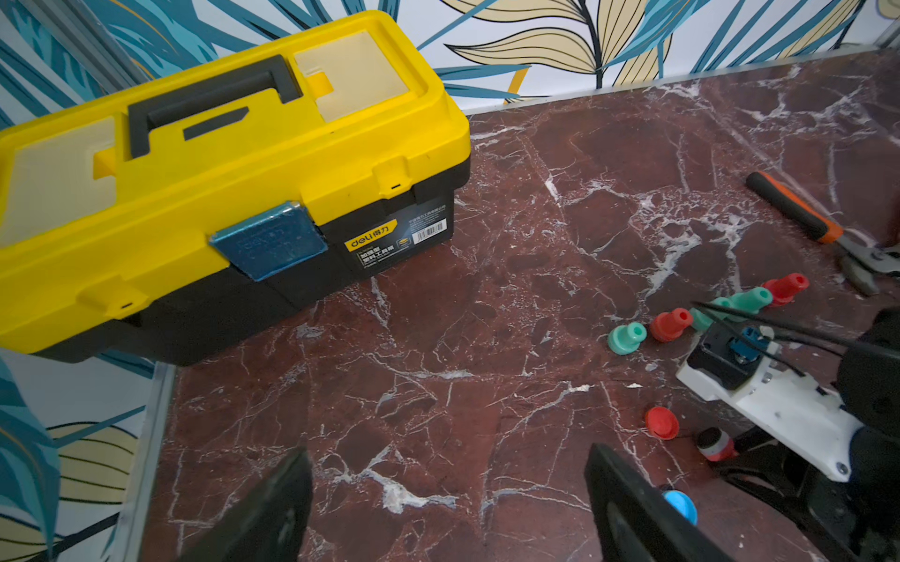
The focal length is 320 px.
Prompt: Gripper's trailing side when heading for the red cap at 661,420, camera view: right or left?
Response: left

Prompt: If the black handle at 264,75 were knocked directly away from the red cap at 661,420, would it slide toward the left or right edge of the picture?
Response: left

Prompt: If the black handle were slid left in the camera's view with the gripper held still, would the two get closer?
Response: no

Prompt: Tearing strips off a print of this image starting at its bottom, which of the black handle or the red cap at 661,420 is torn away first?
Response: the red cap

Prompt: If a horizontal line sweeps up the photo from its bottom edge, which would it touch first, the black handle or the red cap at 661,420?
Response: the red cap

